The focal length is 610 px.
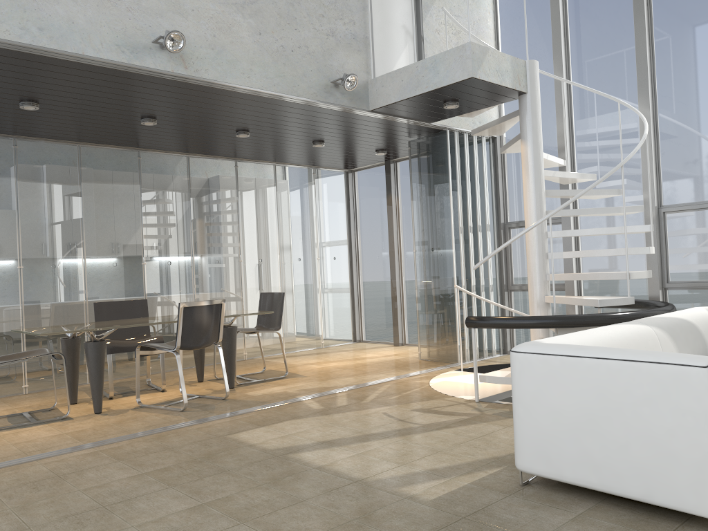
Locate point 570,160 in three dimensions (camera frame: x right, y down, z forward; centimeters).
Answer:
(244, -118, 690)

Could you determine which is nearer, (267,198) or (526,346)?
(526,346)

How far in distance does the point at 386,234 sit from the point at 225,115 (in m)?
3.73

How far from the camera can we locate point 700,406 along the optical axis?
240 cm

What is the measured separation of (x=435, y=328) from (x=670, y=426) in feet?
15.6

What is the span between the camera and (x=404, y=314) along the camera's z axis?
8.93 m

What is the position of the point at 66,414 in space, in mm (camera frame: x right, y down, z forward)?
(-2408, 1249, 5140)

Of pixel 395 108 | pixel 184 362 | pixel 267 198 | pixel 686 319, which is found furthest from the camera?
pixel 267 198

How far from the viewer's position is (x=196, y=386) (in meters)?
6.39

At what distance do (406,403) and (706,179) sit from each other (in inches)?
144

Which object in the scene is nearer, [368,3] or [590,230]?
[590,230]

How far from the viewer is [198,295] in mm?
7798

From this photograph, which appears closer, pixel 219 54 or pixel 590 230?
pixel 219 54

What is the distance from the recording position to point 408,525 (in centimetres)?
266

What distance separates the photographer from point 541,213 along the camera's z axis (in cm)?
571

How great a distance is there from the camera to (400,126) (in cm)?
679

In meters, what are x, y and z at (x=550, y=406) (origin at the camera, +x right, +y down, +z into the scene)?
(0.92, 0.66, 2.87)

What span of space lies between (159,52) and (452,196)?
3.70 m

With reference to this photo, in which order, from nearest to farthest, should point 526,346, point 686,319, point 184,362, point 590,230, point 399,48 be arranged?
point 526,346
point 686,319
point 590,230
point 399,48
point 184,362

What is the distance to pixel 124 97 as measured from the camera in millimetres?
5234

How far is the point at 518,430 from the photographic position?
302 cm

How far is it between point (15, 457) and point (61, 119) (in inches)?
128

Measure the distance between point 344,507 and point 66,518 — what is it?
4.36ft
